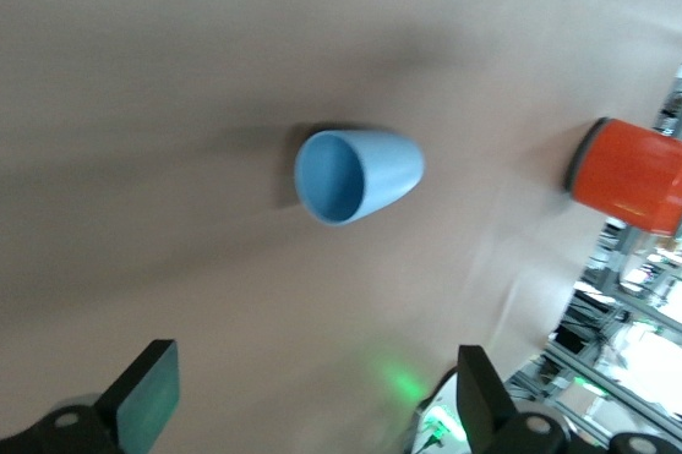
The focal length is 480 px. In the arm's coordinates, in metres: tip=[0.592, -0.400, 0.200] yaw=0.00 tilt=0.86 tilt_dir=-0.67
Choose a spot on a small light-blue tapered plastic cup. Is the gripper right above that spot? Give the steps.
Small light-blue tapered plastic cup: pixel (334, 179)
Going straight down, the gripper lands at: (104, 163)
Offset right in the image ~ 0.173 m
Offset up in the image ~ -0.079 m
Image right, in the arm's axes = (cos(yaw), sin(yaw)) = (cos(0.00), sin(0.00)) = (1.000, 0.000)
Image up, in the arm's axes = (-sin(yaw), cos(yaw)) = (0.000, 1.000)
Move = offset right * image right + offset up * image up = 0.173 * (1.000, 0.000) + (-0.079) * (0.000, 1.000) = (0.173, -0.079) m
Goal = tip + move = (0.592, -0.400) + (0.173, -0.079) = (0.765, -0.479) m
Length of the move = sqrt(0.173**2 + (-0.079)**2) = 0.190 m
Lined up (within 0.02 m)? 0.190 >= 0.02, so no
